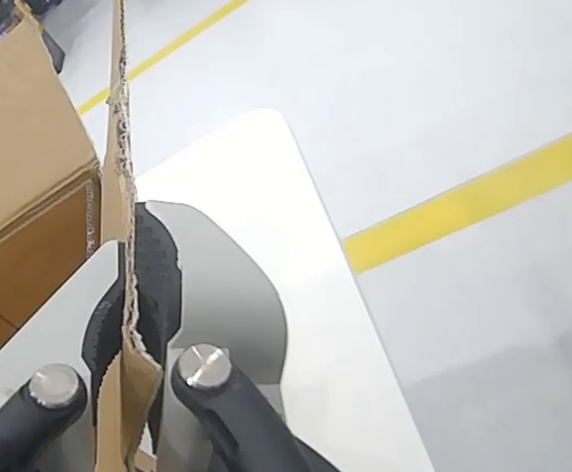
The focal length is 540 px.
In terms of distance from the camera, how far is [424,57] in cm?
149.2

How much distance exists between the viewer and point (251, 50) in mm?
1900

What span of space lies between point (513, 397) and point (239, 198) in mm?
619

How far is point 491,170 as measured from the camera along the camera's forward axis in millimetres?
1194

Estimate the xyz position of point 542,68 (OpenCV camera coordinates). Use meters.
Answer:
(0.536, -0.355, 1.306)

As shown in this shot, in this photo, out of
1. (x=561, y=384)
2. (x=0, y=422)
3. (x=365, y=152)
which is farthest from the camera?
(x=365, y=152)

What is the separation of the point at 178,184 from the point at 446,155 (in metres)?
0.837

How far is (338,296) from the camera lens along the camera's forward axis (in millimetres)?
387

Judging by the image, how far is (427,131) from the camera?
4.368 feet

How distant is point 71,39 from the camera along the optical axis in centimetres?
290.6

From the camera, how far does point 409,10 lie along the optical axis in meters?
1.632

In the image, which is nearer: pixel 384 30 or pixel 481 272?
pixel 481 272

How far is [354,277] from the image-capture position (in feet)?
1.284

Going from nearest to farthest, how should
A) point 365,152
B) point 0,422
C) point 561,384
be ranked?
point 0,422, point 561,384, point 365,152

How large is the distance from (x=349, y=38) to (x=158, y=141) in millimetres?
696

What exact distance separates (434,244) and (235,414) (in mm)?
1096

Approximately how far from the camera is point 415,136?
4.384 feet

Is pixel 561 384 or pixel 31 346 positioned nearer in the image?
pixel 31 346

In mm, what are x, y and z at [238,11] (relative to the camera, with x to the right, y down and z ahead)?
(-194, -868, 2120)

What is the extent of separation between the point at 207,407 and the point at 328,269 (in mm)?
329

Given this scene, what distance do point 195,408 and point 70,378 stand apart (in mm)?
20

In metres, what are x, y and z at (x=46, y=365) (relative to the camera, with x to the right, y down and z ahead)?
(-0.040, 0.022, 0.084)

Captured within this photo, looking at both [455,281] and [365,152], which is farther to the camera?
[365,152]
